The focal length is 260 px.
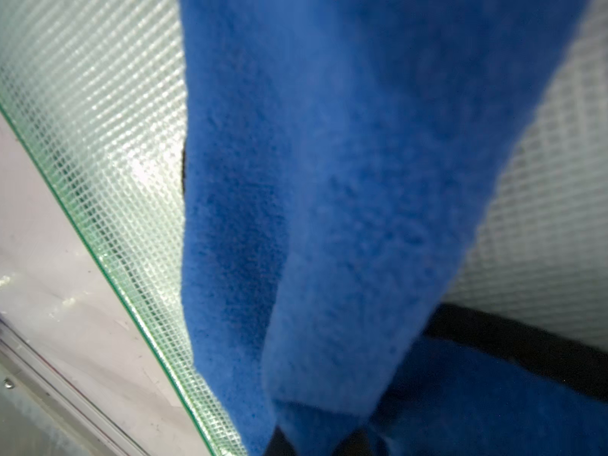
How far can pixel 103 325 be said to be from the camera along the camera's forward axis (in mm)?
151

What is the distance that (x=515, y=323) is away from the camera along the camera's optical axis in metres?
0.074

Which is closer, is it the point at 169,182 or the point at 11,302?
the point at 169,182

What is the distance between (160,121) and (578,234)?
0.124 m

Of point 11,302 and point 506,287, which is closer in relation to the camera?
point 506,287

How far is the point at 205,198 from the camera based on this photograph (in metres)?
0.080

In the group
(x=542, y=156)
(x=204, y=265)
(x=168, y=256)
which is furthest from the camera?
(x=168, y=256)

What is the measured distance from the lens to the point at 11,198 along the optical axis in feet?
0.433

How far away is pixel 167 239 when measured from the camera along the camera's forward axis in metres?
0.107

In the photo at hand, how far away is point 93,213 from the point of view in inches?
4.57

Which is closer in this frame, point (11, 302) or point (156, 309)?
point (156, 309)

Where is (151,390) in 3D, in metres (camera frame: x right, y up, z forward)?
(-0.093, -0.093, 0.161)

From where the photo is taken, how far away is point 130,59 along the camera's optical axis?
82mm

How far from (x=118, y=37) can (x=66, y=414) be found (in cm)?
28.8

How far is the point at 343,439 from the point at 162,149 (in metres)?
0.104

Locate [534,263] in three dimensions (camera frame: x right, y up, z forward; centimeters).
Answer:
(6.2, -0.9, 6.7)

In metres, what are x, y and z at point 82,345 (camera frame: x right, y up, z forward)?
(-0.140, -0.069, 0.169)

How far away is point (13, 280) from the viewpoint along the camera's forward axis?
16.6 cm

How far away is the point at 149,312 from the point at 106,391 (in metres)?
0.105

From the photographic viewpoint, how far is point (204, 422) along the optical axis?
0.155 m

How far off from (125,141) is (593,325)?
6.17 inches

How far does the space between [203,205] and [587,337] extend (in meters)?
0.117

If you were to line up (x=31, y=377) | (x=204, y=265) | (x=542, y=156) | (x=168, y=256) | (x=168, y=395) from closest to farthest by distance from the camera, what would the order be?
1. (x=542, y=156)
2. (x=204, y=265)
3. (x=168, y=256)
4. (x=168, y=395)
5. (x=31, y=377)
